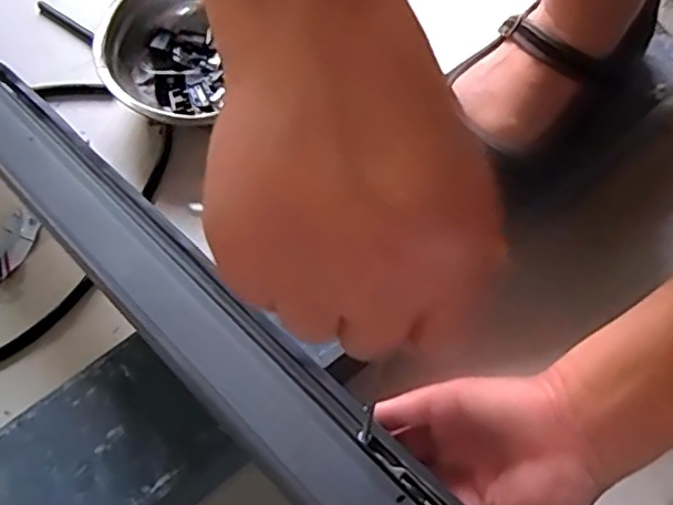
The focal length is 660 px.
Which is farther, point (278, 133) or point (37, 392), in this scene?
point (37, 392)

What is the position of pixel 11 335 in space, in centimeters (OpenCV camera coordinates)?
(-24.6, 6.2, 49.0)

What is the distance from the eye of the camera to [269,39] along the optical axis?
6.97 inches

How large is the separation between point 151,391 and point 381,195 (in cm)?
28.8

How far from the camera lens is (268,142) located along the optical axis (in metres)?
0.177

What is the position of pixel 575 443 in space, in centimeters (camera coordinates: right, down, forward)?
(11.4, 9.1, 32.3)

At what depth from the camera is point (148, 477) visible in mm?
385

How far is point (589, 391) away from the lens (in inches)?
12.45

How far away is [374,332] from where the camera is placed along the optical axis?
0.197m

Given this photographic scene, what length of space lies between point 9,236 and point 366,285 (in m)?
0.454

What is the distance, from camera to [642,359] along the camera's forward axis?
299mm

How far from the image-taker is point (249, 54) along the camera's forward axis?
0.180 m

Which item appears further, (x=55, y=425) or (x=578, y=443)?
(x=55, y=425)

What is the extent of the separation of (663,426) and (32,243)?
0.469 meters

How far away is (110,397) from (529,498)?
251 millimetres

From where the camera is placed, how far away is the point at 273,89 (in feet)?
0.582

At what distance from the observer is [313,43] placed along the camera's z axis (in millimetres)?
177

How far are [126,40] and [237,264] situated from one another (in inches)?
18.61

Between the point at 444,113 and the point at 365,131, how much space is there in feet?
0.082

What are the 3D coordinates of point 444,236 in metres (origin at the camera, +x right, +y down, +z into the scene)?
(0.028, -0.005, 0.174)

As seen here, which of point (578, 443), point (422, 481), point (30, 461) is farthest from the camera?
point (30, 461)

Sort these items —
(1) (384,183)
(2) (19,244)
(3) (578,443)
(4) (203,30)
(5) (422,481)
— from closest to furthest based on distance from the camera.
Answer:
(1) (384,183), (3) (578,443), (5) (422,481), (2) (19,244), (4) (203,30)

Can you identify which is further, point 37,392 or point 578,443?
point 37,392
